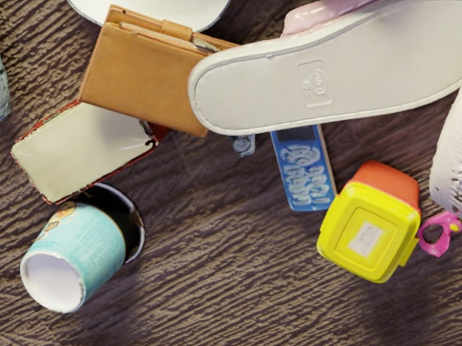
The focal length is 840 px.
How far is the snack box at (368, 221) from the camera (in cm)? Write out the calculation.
Edge pixels: (401, 171), (348, 271)
Physical size ~ 10.6 cm
Size in pixels = sqrt((401 - 348)**2 + (271 - 171)**2) = 113 px
Depth = focal length * physical size / size in pixels = 840 * 10.6 / 113 = 78.8 cm
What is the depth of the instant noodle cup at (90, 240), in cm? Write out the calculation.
Edge pixels: (29, 295), (133, 202)
Physical size ~ 15.3 cm
Size in pixels = sqrt((133 - 29)**2 + (295 - 202)**2) = 140 px
Depth = focal length * physical size / size in pixels = 840 * 15.3 / 140 = 91.8 cm
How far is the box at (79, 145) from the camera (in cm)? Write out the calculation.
Edge pixels: (46, 202), (166, 128)
Physical size ~ 14.9 cm
Size in pixels = sqrt((166 - 46)**2 + (202 - 128)**2) = 141 px
Depth = focal length * physical size / size in pixels = 840 * 14.9 / 141 = 88.8 cm
